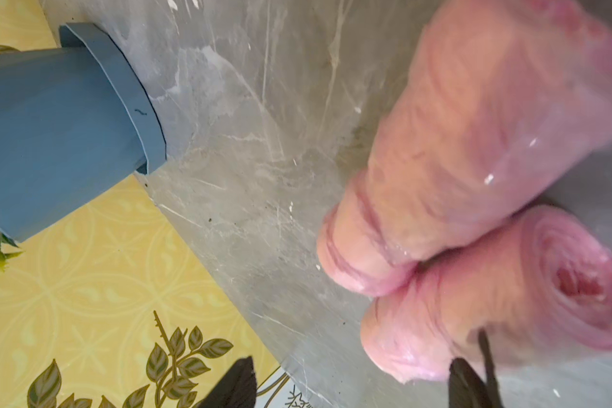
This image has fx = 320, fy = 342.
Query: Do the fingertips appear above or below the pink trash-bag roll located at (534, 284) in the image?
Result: below
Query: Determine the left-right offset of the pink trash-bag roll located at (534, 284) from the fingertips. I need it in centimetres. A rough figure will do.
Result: 4 right
